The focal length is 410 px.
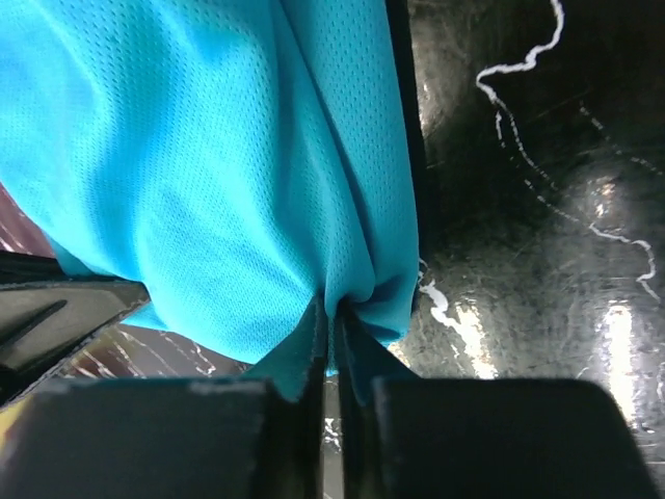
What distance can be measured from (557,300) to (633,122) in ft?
0.17

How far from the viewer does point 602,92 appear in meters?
0.08

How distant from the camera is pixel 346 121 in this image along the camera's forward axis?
0.10m

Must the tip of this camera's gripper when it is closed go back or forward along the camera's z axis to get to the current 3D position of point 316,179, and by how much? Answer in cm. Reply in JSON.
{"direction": "back", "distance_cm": 3.6}

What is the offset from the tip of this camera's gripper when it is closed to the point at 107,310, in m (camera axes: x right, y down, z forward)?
(-0.106, 0.007, 0.041)

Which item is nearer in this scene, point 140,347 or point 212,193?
point 212,193

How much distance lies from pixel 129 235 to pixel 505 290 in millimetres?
140

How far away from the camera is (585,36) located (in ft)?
0.24

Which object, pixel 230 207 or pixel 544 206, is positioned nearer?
pixel 544 206

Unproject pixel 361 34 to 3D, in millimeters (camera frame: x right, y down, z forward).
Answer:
(5, -48, 89)

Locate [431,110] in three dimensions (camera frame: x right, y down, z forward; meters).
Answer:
(0.022, -0.034, 0.096)

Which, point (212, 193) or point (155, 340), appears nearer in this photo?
point (212, 193)

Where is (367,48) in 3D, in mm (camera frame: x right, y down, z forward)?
(7, -46, 90)

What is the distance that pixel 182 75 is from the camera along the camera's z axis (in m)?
0.11

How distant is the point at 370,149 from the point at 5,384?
19.3cm

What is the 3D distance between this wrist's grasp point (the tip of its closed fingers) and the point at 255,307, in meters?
0.03

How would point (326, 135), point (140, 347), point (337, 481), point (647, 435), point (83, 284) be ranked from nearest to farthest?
1. point (326, 135)
2. point (647, 435)
3. point (83, 284)
4. point (337, 481)
5. point (140, 347)

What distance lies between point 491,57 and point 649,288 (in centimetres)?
6.8

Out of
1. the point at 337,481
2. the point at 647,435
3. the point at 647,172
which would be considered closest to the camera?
the point at 647,172

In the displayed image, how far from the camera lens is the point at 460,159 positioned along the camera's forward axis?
0.10 m

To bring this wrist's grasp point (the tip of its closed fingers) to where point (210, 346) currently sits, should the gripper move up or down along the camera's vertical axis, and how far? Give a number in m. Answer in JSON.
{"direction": "down", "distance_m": 0.023}

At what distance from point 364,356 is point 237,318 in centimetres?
8.7

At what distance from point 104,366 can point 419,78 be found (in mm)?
388

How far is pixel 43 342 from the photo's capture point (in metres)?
0.18

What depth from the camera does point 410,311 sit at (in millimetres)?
142

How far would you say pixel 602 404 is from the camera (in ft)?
0.11

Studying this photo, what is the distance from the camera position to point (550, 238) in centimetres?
10.2
